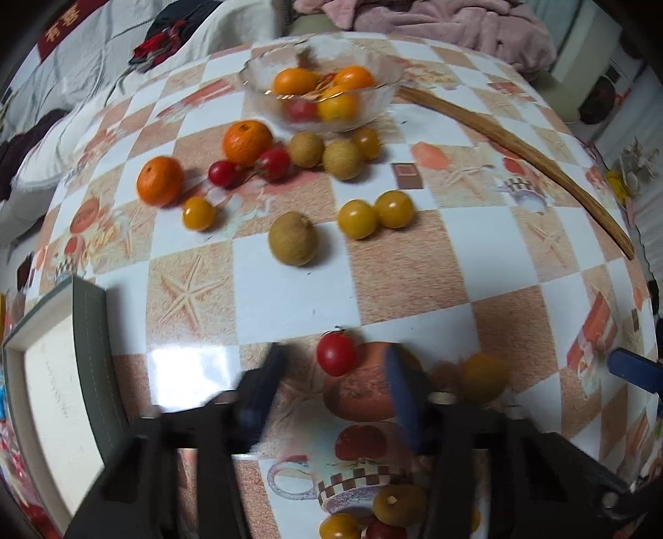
From this photo, how wide is the tan fruit at (293, 236)? 0.025 m
From this photo, how wide is the red cherry tomato at (337, 350)? 0.018 m
Estimate the distance that separates the long wooden stick at (422, 98) and the tan fruit at (293, 236). 0.200 m
From this vantage point, how far off is the long wooden stick? 0.189 m
From this vantage point, how far off is the tan fruit at (293, 236)? 0.122 m
From this vantage point, how far off is the red cherry tomato at (337, 350)? 0.110 m
